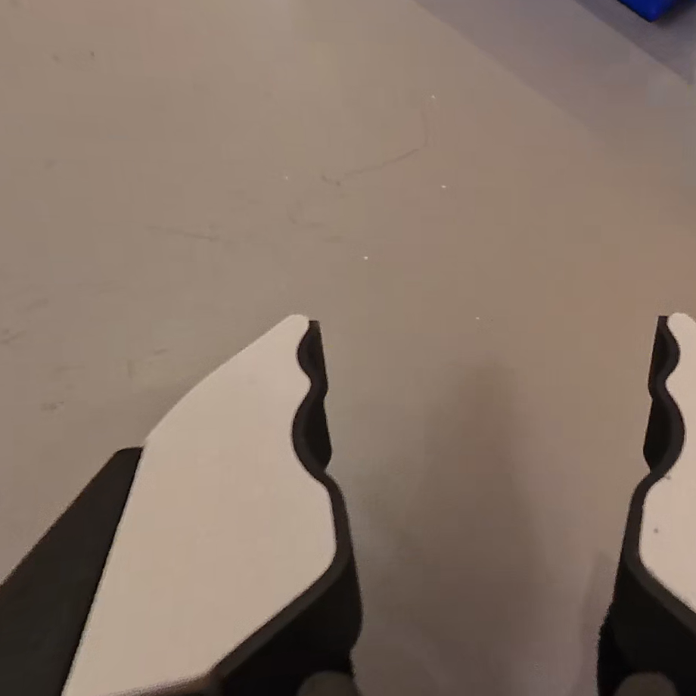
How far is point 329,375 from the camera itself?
0.206 meters

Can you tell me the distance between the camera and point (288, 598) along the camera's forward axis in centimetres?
7.1

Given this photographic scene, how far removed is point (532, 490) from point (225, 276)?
126 millimetres

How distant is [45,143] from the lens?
0.245m

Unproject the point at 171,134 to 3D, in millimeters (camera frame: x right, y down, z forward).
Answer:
(-61, -80, 252)

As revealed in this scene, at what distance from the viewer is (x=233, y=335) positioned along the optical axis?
21.1cm

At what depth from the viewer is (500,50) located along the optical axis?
11.79 inches

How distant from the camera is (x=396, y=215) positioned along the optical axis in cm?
24.1

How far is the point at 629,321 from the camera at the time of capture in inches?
8.80

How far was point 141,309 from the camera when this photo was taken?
0.214 m

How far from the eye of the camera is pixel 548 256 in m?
0.237

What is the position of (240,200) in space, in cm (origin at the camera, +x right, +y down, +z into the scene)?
(-3.5, -5.4, 23.9)

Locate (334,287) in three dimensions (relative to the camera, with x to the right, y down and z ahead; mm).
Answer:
(-2, -21, 223)
